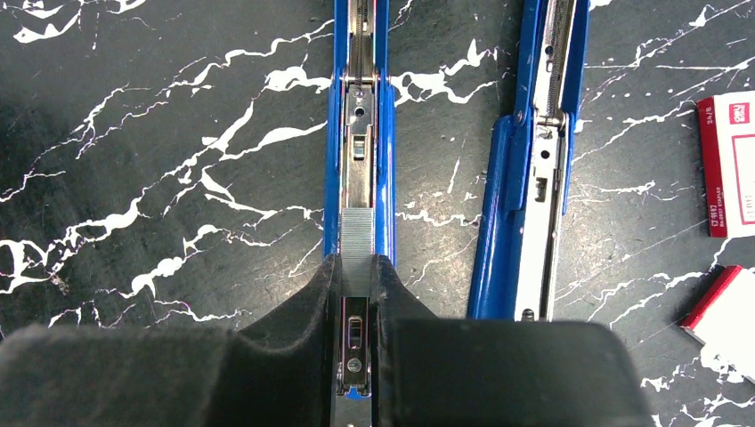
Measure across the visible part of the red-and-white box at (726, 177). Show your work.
Actual size ~ 6.8 cm
Edge pixels: (726, 93), (726, 237)
Size in the image = 237 - 93 = 144 px
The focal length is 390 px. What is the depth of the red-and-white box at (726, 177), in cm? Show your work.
Distance = focal length * actual size / size in the image = 390 * 6.8 / 144 = 18.4 cm
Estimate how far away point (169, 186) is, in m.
0.193
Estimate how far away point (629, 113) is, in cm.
19.2
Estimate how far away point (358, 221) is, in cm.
14.7
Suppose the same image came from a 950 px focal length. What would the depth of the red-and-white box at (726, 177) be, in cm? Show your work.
Distance = focal length * actual size / size in the image = 950 * 6.8 / 144 = 44.9 cm
